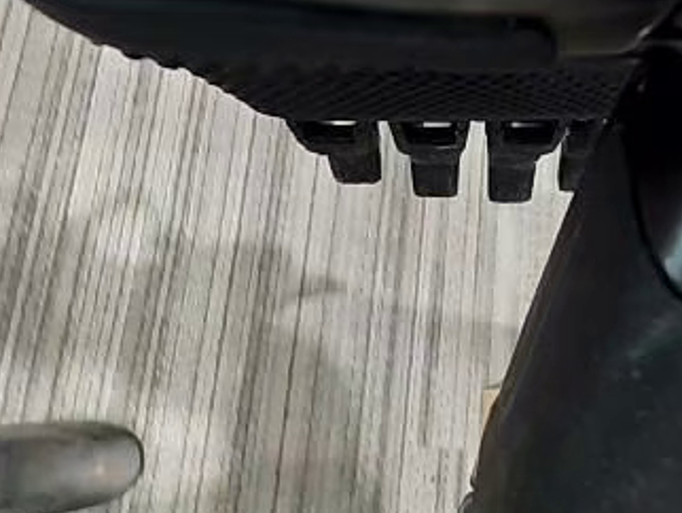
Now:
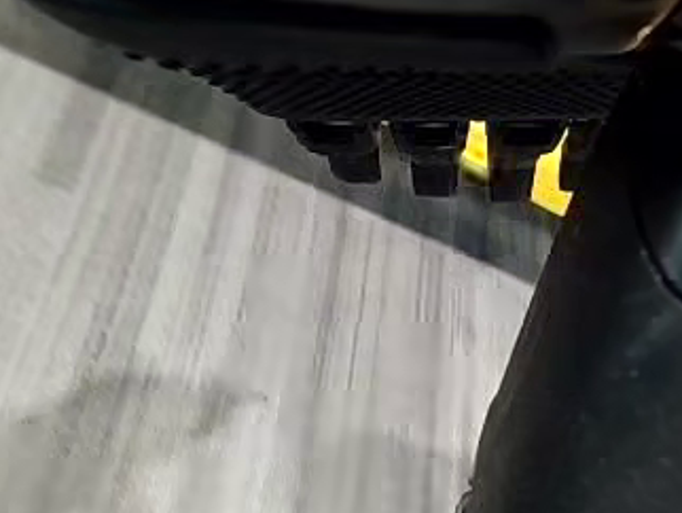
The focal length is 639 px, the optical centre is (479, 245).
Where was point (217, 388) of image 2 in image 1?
[266, 252]
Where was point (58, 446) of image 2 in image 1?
[119, 313]
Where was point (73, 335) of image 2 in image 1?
[117, 207]
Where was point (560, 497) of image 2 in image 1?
on the gripper
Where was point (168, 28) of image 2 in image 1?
on the gripper
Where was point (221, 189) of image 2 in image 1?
hidden
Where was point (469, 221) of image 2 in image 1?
hidden
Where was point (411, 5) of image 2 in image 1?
on the gripper
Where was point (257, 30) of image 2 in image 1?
on the gripper
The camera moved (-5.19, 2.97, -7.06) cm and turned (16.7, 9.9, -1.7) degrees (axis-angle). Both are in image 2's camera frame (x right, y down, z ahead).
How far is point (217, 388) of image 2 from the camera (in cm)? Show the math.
Same point in image 1: (266, 252)
Lens distortion: small
Without the rotation = (266, 252) rotated by (-16.7, -9.9, 1.7) degrees = (116, 444)
Parallax in x = 116 - 217 = -101 px
Pixels from centre = 116 - 479 = -363 px
Depth = (focal length × move right - pixels from centre × move ahead) / parallax = (639 × (-5.19) - (-363) × (-7.06)) / (-101) = (-3316.41 - 2562.78) / (-101) = -5879.19 / (-101) = 58.2 cm
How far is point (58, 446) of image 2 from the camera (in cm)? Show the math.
Same point in image 1: (119, 313)
Lens distortion: small
Without the rotation = (119, 313) rotated by (-16.7, -9.9, 1.7) degrees = (-90, 522)
Parallax in x = -90 - 58 = -148 px
Pixels from centre = -90 - 479 = -569 px
Depth = (focal length × move right - pixels from centre × move ahead) / parallax = (639 × (-5.19) - (-569) × (-7.06)) / (-148) = (-3316.41 - 4017.14) / (-148) = -7333.55 / (-148) = 49.6 cm
